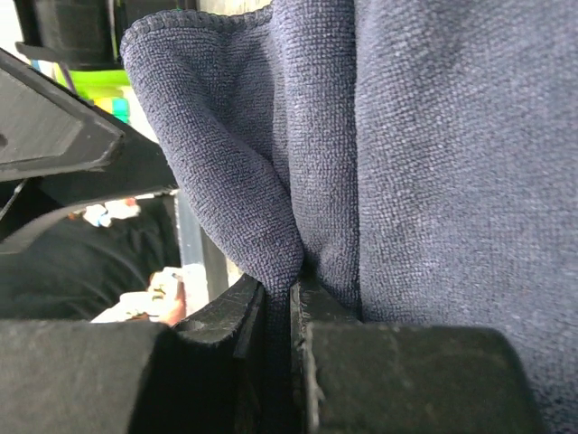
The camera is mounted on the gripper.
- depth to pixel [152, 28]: 113 mm
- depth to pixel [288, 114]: 114 mm
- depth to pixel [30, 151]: 113 mm
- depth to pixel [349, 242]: 110 mm
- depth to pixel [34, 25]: 318 mm
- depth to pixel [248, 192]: 116 mm
